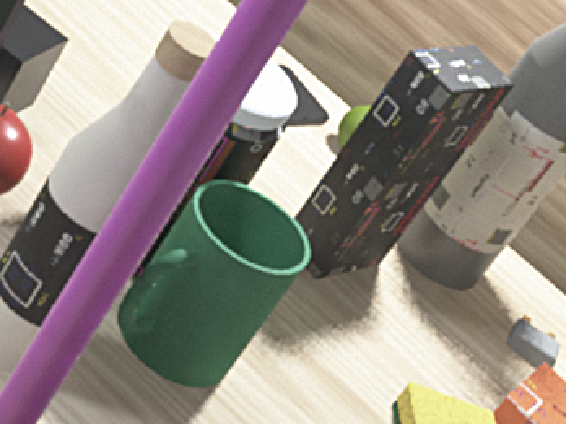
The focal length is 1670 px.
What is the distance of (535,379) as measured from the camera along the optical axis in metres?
1.182

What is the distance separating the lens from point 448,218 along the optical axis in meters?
1.243

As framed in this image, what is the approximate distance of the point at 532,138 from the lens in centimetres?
119.5

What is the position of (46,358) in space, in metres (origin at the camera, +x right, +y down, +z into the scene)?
(-0.102, 0.063, 0.719)

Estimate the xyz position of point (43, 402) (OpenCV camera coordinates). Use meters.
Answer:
(-0.106, 0.084, 0.735)

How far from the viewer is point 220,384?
3.429 feet

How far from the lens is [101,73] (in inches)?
49.07

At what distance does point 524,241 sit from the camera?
1.447 m

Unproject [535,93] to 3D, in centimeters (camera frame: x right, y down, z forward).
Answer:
(17.7, -8.3, 118.4)

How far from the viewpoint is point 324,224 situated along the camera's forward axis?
3.856 feet

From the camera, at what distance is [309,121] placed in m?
1.342

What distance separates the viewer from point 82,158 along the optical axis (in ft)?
2.898
